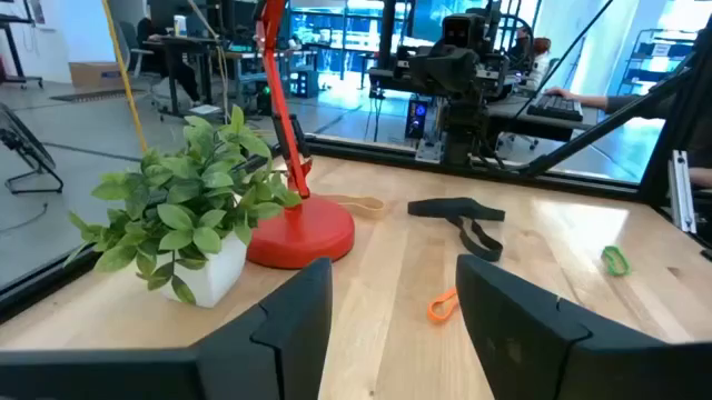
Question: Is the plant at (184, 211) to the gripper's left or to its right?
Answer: Left

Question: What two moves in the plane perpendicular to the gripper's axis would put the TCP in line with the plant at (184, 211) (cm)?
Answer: 13.6 centimeters to the left; 3.7 centimeters down

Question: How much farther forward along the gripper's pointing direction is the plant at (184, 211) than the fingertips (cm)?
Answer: Around 14.2 centimeters

